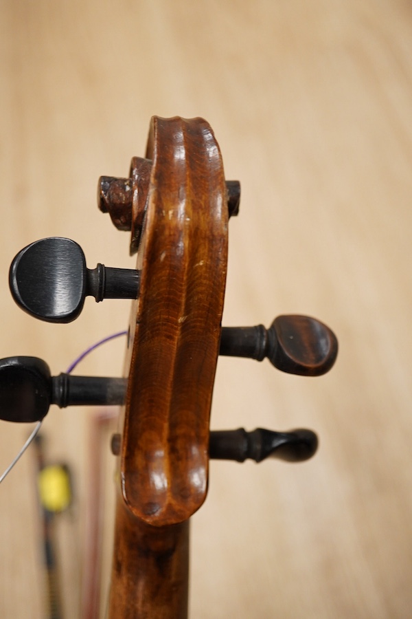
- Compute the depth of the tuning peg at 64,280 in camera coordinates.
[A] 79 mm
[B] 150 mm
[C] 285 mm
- C
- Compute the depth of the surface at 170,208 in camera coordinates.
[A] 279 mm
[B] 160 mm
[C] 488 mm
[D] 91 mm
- A
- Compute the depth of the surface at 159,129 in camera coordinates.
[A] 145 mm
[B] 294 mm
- B
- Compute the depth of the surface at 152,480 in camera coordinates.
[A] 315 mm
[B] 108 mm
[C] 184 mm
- A
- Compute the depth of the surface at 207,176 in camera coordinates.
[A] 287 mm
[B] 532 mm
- A
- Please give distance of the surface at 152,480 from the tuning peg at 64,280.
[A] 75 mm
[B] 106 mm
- A
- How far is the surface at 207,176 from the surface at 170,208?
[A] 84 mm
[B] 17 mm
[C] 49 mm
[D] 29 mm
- B
